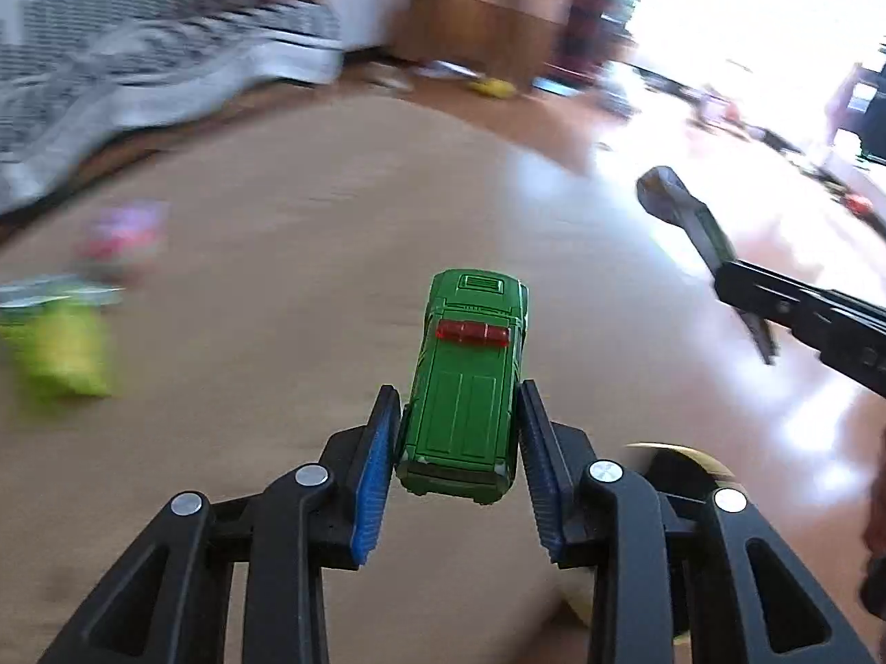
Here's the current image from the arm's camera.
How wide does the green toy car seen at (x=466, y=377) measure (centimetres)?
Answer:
2.7
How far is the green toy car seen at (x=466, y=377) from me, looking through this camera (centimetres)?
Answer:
11.1
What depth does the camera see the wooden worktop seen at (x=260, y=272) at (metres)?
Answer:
0.281
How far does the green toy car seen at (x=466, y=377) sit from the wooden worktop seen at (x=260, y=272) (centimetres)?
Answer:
22.5
